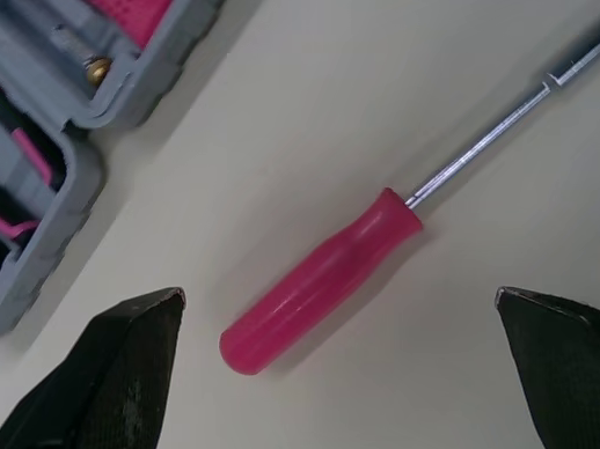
the pink screwdriver handle at (336, 269) aperture needed:
20 mm
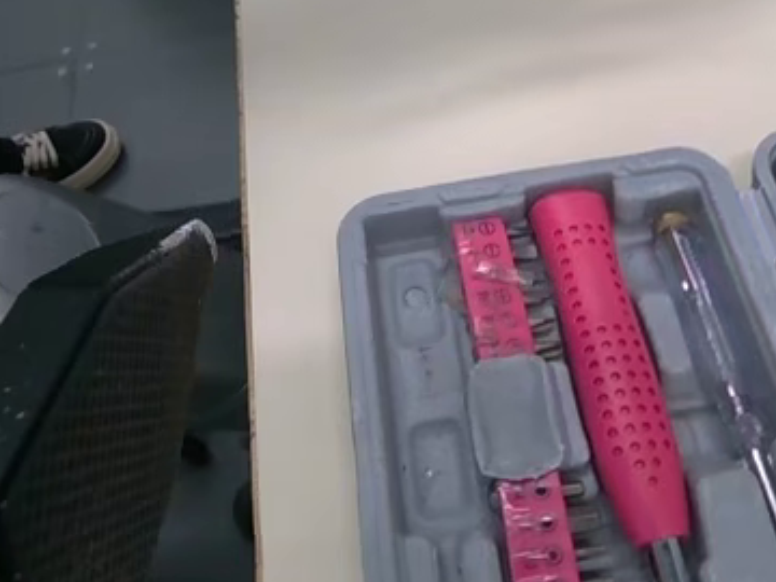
the pink handle at (626, 421) aperture needed:
22 mm
